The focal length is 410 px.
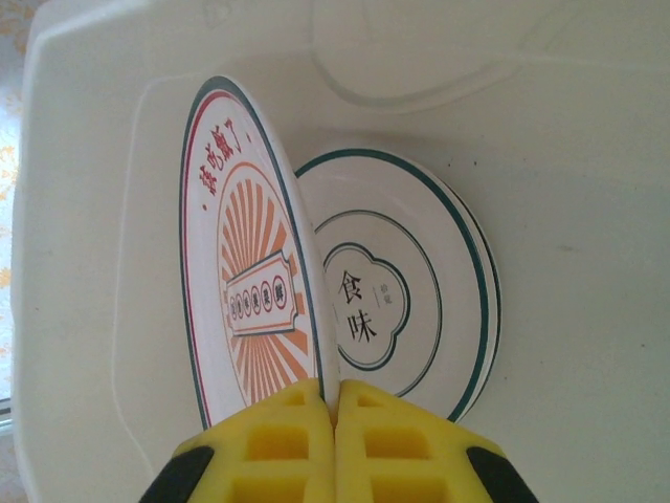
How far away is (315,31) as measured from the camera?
313mm

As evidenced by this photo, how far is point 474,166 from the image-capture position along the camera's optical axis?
226 mm

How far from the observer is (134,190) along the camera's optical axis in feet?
0.77

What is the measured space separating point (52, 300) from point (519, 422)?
260mm

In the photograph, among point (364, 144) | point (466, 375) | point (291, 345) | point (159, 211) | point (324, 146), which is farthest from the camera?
point (324, 146)

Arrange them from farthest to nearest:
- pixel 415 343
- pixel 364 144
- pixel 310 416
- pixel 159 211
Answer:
1. pixel 364 144
2. pixel 159 211
3. pixel 415 343
4. pixel 310 416

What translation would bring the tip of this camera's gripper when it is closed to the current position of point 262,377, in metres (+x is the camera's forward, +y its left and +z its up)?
(0.067, 0.031, -0.016)

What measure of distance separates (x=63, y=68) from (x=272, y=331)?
15.7 cm

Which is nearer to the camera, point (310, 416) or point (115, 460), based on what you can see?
point (310, 416)

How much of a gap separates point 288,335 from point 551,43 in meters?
0.19

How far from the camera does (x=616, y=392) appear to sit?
0.18m

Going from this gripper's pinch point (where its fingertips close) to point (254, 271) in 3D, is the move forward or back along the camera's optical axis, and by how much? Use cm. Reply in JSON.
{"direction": "forward", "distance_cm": 6.2}

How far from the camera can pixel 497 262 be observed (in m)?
0.22

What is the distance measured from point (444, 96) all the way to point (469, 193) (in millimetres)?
61

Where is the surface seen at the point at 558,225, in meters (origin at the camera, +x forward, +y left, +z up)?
(0.196, -0.106, 0.011)

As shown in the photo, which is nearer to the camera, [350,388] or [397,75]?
[350,388]

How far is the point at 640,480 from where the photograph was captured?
17.7cm

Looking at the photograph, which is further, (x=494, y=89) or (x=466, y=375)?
(x=494, y=89)

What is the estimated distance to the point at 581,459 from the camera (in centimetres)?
19.1

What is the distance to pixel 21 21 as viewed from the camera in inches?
11.09

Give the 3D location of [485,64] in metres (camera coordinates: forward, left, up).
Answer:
(0.223, -0.080, 0.101)

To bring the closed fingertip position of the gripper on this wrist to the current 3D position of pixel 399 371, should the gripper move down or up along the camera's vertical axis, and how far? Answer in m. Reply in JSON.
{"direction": "down", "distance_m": 0.032}

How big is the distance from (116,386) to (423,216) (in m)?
0.21

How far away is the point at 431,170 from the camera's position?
0.804 ft

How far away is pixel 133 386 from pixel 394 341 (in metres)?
0.17

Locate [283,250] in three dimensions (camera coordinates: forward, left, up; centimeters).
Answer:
(13.6, 1.9, -0.1)

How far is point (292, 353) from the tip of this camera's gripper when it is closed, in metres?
0.05
